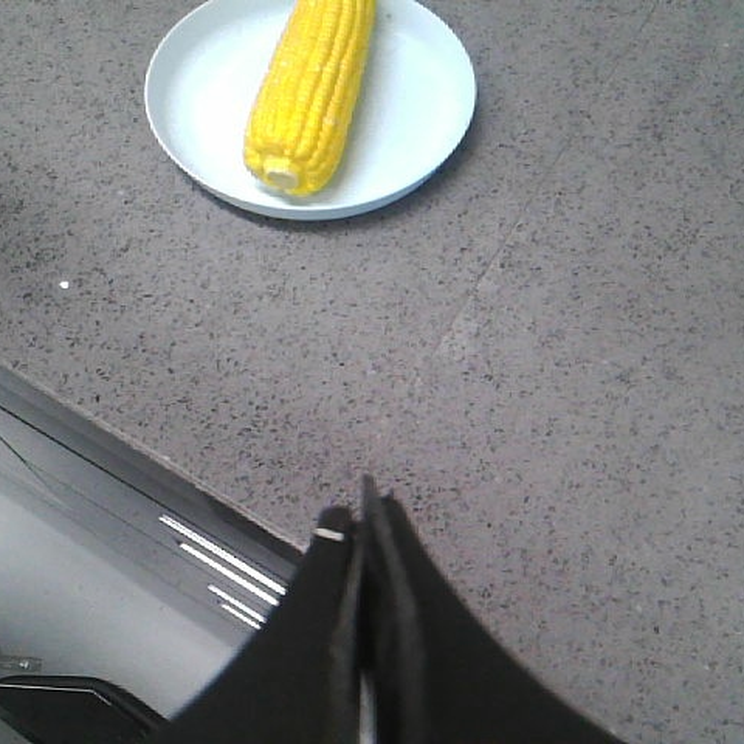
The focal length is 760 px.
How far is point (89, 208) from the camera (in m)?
0.408
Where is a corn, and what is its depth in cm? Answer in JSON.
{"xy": [310, 92], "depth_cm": 38.7}
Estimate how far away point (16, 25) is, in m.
0.477
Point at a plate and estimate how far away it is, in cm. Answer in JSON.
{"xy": [206, 70], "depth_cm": 45.6}
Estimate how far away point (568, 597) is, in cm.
31.3
